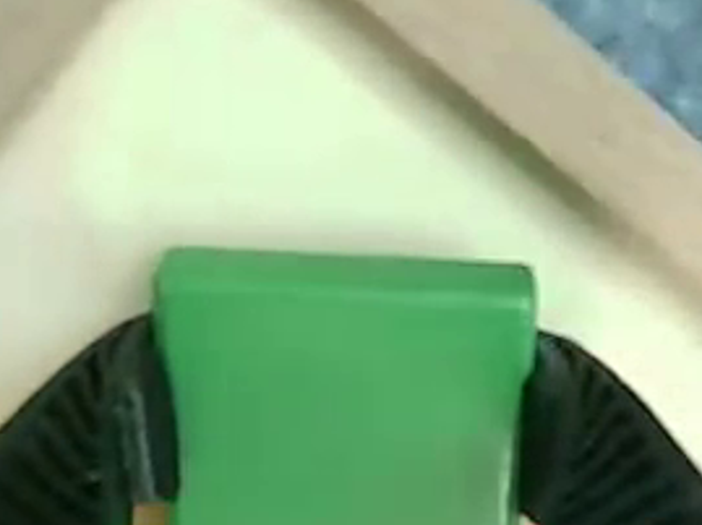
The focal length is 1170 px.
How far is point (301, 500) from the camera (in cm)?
11.2
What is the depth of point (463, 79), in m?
0.106
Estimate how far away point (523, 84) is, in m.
0.106
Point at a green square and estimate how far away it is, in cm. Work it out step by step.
Location: (343, 387)
Edge pixels: (178, 418), (514, 434)
Span in the image = sqrt((514 - 178)^2 + (434 - 418)^2) = 336 px
Real span ≈ 3.1 cm
Depth = focal length * real span / span in the image = 1170 * 3.1 / 336 = 10.8 cm
